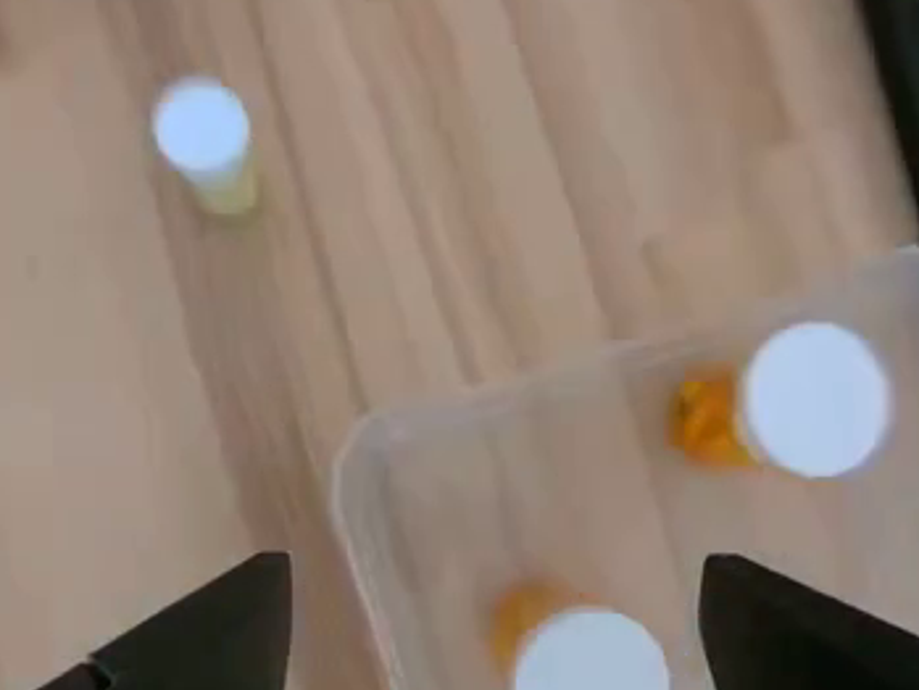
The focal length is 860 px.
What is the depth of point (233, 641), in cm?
8.1
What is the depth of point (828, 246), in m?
0.33
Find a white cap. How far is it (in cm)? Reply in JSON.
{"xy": [593, 680], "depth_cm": 24.1}
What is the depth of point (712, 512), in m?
0.32
